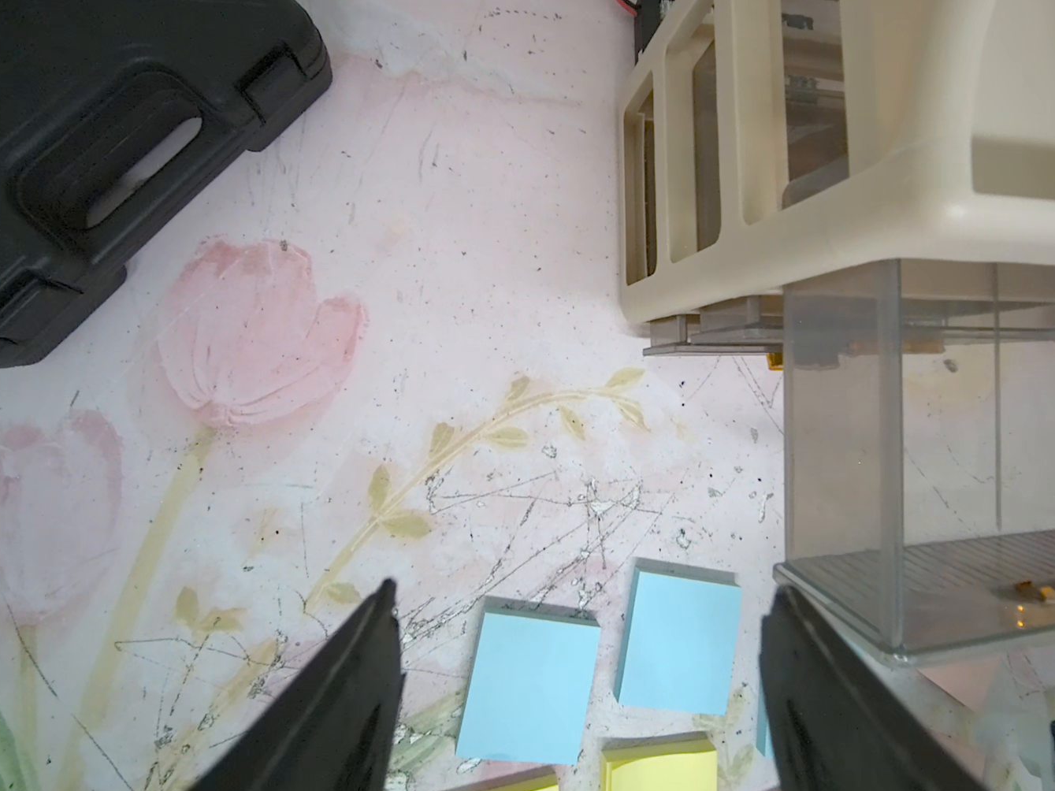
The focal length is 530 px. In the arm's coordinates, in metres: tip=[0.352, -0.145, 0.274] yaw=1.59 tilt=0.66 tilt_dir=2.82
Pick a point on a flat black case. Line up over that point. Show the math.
Flat black case: at (42, 105)
Where the gripper would land: (483, 467)
Gap right in the picture ≈ -0.213 m
Gap up in the picture ≈ 0.167 m
Picture right, in the arm's axes = (cos(yaw), sin(yaw)) = (cos(1.59), sin(1.59)) = (-0.019, 1.000)
Picture up, in the arm's axes = (-sin(yaw), cos(yaw)) = (-1.000, -0.019)
Move = gap right × picture right + gap up × picture up = -0.213 × (-0.019, 1.000) + 0.167 × (-1.000, -0.019) = (-0.163, -0.216) m
Target = tip + move = (0.352, -0.145) + (-0.163, -0.216) = (0.189, -0.361) m
Length of the move = √((-0.163)² + (-0.216)²) = 0.271 m
Lined up already (within 0.02 m)? 0.271 ≥ 0.02, so no
